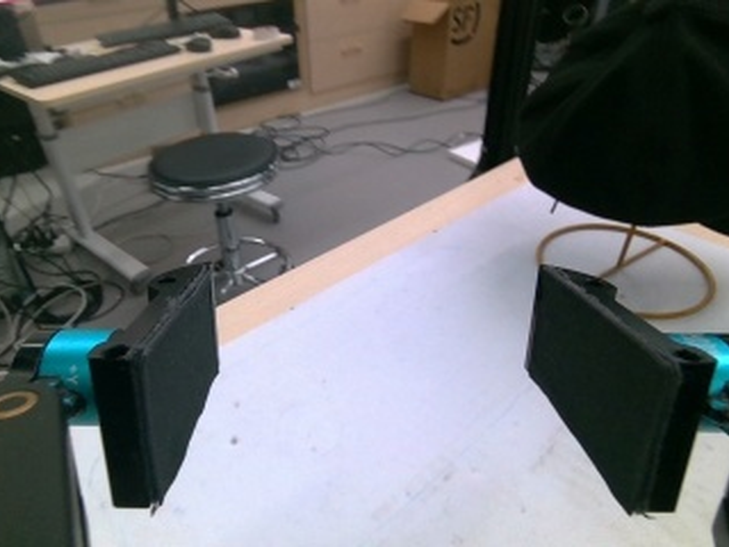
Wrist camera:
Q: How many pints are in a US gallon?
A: There are 8 US pints in a US gallon.
Q: Need depth of pixel 3,101 from the camera. No need to be exact. Use a full sentence.
A: As far as I can tell, pixel 3,101 is 211cm from the camera.
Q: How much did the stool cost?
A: The photo can't tell me what the stool cost.
Q: Estimate the camera's range to the cap at 675,103. No need to be exact. Use a full sentence.
A: The cap at 675,103 appears at a camera distance of 35cm.
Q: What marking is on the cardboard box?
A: Dark letters that look like "SF"
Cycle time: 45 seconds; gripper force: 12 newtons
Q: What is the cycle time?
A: The cycle time is 45 seconds.
Q: between pixel 481,233 and pixel 550,85 which is further from camera
Use a full sentence.
A: As for pixel 481,233 and pixel 550,85, the farther away is pixel 481,233.
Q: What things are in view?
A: Stool, desk, keyboards, mouse, cardboard box, cables, black hat-like item on a stand, white-topped table, gripper jaws
Q: distance from camera to pixel 429,96? No need to be exact. Use a full sentence.
A: The depth of pixel 429,96 is 305cm.
